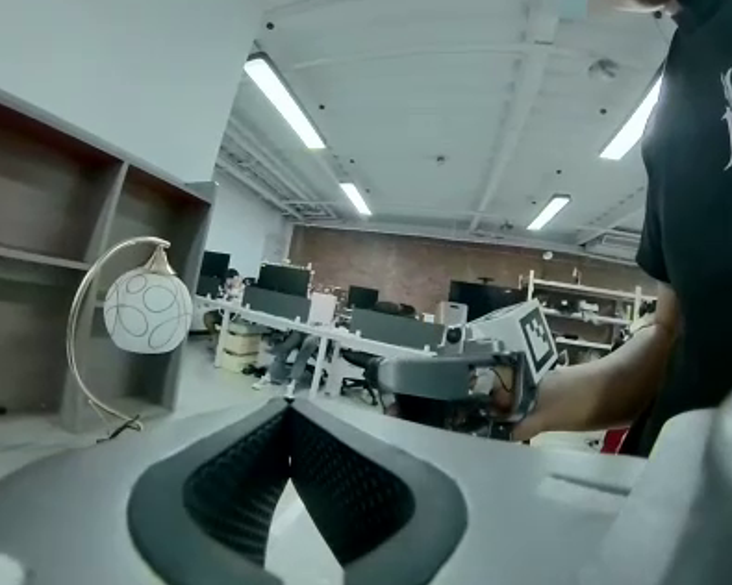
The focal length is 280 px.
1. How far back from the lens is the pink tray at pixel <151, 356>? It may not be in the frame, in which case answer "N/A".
N/A
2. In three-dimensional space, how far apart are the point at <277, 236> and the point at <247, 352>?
9.1 feet
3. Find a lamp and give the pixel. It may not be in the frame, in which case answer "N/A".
<132, 323>
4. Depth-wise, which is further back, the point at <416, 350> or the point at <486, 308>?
the point at <486, 308>
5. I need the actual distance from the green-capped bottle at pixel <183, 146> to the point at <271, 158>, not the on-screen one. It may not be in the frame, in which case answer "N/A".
N/A
